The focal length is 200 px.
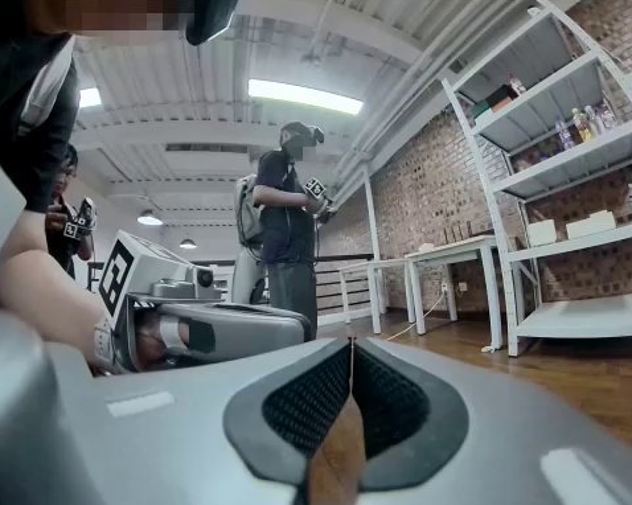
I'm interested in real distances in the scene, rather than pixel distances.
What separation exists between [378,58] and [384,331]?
282.5cm

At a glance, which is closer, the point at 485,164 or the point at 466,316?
the point at 485,164

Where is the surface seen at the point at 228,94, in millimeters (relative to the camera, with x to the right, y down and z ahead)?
(-1100, -1784, 1924)

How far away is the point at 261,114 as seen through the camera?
2.270 m

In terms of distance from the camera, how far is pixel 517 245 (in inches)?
41.76

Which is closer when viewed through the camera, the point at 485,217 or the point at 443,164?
the point at 485,217

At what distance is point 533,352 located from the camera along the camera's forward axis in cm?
62.7

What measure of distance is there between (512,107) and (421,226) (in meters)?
1.603

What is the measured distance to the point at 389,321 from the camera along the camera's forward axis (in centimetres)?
215.1

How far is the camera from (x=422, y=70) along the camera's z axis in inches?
55.18

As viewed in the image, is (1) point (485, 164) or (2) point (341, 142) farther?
(2) point (341, 142)

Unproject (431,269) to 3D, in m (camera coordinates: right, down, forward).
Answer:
(1.238, 0.192, 1.927)

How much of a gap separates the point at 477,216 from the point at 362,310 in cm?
189.0

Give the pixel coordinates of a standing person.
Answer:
(286, 226)

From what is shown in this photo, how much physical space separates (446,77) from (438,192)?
1.286 metres

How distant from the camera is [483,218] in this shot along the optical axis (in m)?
1.358

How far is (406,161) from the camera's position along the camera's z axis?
7.316 ft

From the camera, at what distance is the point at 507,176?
109.3cm
